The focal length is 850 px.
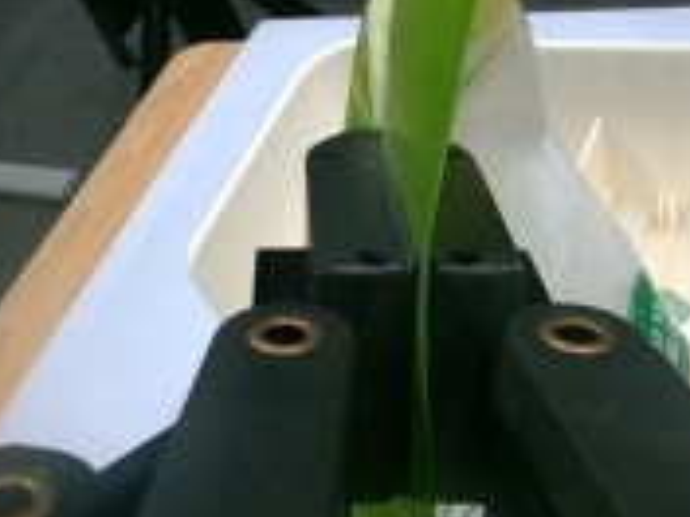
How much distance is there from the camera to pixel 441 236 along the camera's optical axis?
0.093 meters

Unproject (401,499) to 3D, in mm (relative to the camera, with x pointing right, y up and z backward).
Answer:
(6, -27, -95)

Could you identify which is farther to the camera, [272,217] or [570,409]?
[272,217]

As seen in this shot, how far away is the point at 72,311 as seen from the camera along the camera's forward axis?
45.8cm

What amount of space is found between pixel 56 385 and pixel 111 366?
0.031 metres

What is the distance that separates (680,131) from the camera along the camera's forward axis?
320mm

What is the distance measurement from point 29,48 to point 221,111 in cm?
178.1

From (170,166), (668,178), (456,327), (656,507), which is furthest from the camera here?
(170,166)

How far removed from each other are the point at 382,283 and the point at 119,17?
153.2 centimetres

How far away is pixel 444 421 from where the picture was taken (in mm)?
91

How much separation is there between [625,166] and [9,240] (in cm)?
150.6

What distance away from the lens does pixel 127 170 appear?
0.547 metres

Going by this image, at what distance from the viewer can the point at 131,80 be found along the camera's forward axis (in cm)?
184.5

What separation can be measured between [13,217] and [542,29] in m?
1.434

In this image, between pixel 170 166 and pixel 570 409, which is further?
pixel 170 166

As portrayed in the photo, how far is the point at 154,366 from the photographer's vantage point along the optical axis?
0.412m

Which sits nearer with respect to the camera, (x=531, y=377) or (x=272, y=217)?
(x=531, y=377)

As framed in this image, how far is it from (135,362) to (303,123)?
0.150 m

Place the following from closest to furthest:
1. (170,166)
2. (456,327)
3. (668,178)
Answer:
(456,327), (668,178), (170,166)

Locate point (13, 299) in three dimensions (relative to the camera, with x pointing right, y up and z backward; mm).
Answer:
(-198, -24, -505)

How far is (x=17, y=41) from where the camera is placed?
84.77 inches

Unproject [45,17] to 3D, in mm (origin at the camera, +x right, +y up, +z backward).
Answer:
(-782, 630, -2191)

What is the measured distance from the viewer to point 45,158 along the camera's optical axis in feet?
5.776
